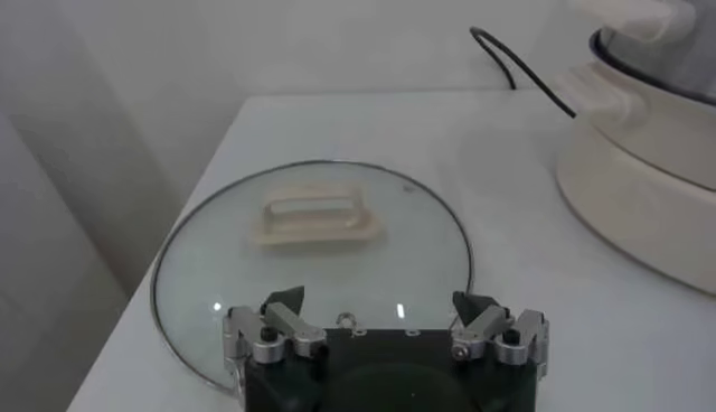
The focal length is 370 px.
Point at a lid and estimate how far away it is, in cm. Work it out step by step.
Position in the image: (337, 227)
Edge pixels: (152, 308), (457, 220)
Size in the image = sqrt((457 - 152)**2 + (308 - 220)**2) = 317 px
Real size ~ 28.0 cm
Distance = focal length * real size / size in the image = 370 * 28.0 / 317 = 32.7 cm
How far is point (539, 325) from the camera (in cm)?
16.7
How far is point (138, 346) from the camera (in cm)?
26.9
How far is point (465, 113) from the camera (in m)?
0.560
